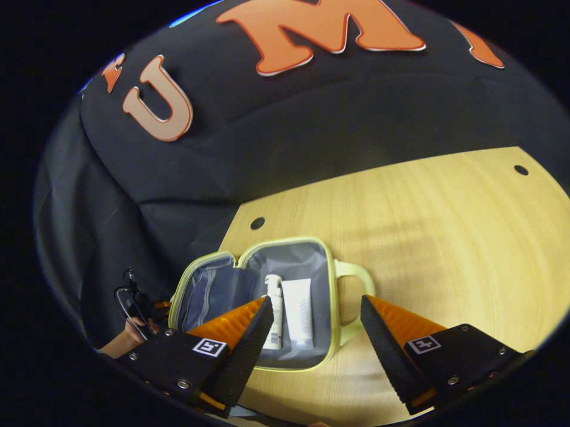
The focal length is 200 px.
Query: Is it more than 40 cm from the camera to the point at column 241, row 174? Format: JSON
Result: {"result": true}
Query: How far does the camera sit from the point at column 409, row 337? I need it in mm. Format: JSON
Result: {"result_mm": 63}
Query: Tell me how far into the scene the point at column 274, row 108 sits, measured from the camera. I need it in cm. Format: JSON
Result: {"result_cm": 36.4}
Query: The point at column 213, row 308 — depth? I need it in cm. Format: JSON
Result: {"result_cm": 37.7}
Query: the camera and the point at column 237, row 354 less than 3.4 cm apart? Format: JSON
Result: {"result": false}
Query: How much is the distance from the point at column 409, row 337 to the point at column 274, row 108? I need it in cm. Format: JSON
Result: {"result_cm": 46.7}
